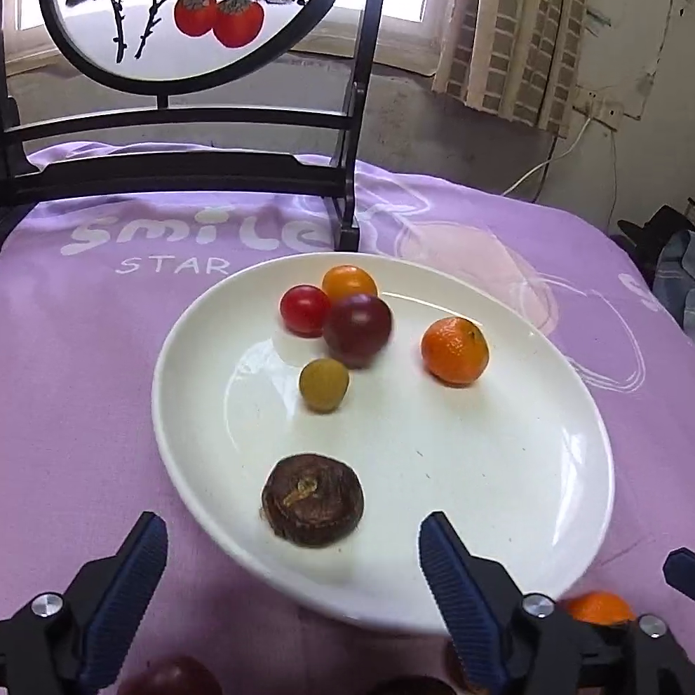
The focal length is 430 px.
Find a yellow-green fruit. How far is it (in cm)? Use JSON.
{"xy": [323, 381], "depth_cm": 21.8}
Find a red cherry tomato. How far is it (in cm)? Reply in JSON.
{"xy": [304, 308], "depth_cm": 25.8}
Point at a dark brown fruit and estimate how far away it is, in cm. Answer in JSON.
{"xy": [311, 494], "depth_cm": 17.2}
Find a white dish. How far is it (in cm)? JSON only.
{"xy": [510, 453], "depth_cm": 22.8}
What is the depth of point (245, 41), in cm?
24.3
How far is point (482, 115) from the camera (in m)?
0.79
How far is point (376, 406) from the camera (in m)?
0.24
